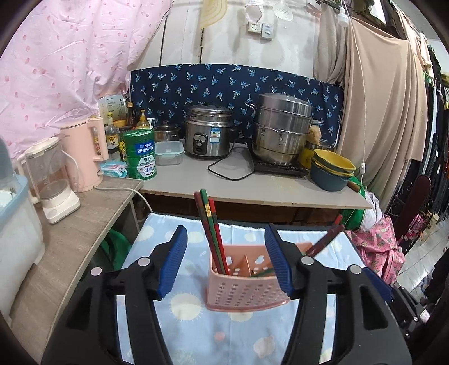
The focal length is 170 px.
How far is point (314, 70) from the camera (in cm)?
93.0
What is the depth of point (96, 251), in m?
0.44
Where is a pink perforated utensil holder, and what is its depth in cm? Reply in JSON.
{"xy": [236, 292], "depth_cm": 23.1}
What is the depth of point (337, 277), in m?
0.06
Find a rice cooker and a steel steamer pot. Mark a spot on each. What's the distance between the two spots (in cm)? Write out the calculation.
Rice cooker: at (209, 131), depth ≈ 79.0 cm
Steel steamer pot: at (283, 119), depth ≈ 68.3 cm
Offset in the image plane ≈ 32.4 cm
Depth offset = 79.0 − 68.3 = 10.7 cm
Total distance = √(offset in the image plane² + depth offset²) = √(32.4² + 10.7²) = 34.1 cm
